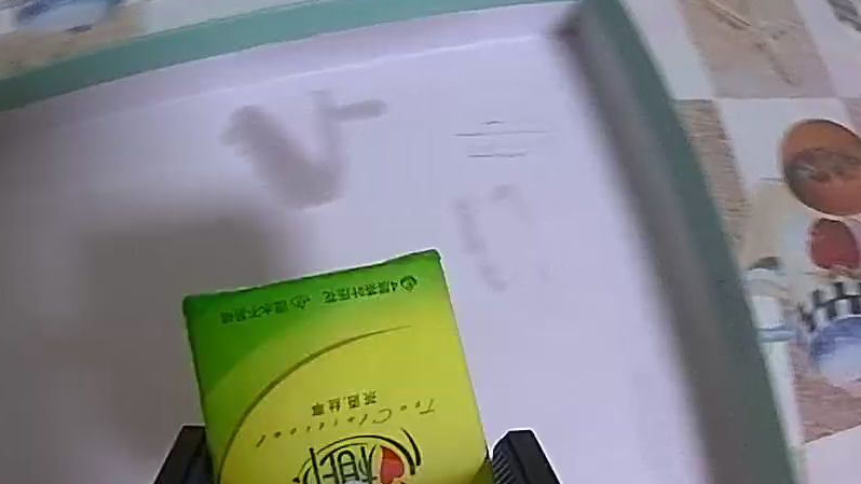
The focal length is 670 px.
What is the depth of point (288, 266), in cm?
18.8
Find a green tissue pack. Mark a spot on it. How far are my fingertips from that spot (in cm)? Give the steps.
Where the fingertips would meet: pixel (355, 450), depth ≈ 12.9 cm
Green tissue pack: pixel (346, 444), depth ≈ 10.0 cm
Ahead = object depth − fingertip depth = 10.0 − 12.9 = -2.9 cm
Right of the fingertips ≈ -0.2 cm
Down from the fingertips ≈ -0.9 cm
Straight-line distance = √(ahead² + right² + down²) = √((-2.9)² + (-0.2)² + (-0.9)²) = 3.0 cm
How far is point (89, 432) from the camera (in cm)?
17.5
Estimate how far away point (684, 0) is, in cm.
21.9
